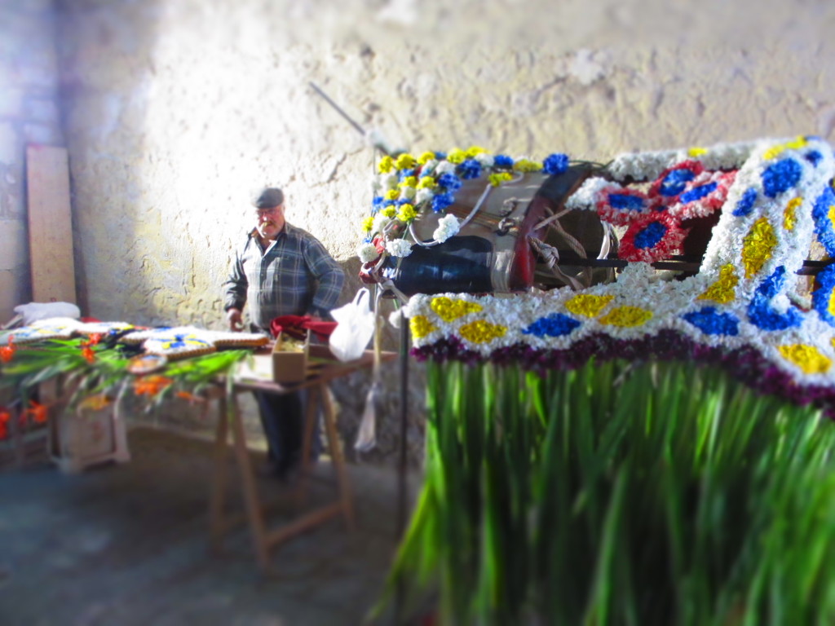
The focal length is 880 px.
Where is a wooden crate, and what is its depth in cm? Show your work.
Position in the image: (88, 438)
Edges: (49, 446), (125, 429)
Span in pixels = sqrt((125 - 49)**2 + (446 - 429)**2) = 78 px
Physical span ~ 42.1 cm
Depth = focal length * physical span / span in pixels = 880 * 42.1 / 78 = 475.0 cm
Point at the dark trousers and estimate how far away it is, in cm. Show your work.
Position in the image: (285, 427)
Edges: (277, 394), (293, 465)
Span in pixels = sqrt((293 - 277)**2 + (465 - 394)**2) = 73 px
Physical span ~ 40.0 cm
Depth = focal length * physical span / span in pixels = 880 * 40.0 / 73 = 482.2 cm
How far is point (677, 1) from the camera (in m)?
5.39
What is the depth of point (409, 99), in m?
5.80
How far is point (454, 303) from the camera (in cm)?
524.0
